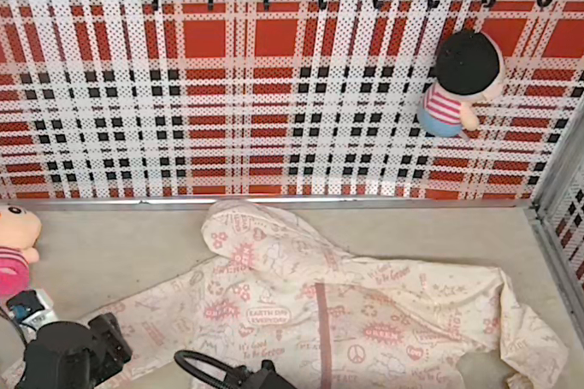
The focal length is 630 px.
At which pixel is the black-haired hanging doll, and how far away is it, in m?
(470, 61), 0.939 m
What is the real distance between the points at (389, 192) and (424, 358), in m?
0.408
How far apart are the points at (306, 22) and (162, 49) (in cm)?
23.7
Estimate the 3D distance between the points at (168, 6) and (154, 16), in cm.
3.0
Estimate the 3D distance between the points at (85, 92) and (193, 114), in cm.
19.3
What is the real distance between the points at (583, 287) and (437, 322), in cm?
35.5
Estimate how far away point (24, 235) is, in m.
1.105
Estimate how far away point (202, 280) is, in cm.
109.4
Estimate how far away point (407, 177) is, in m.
1.257
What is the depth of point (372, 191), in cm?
127.3
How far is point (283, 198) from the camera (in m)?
1.299
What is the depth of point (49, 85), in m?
1.075
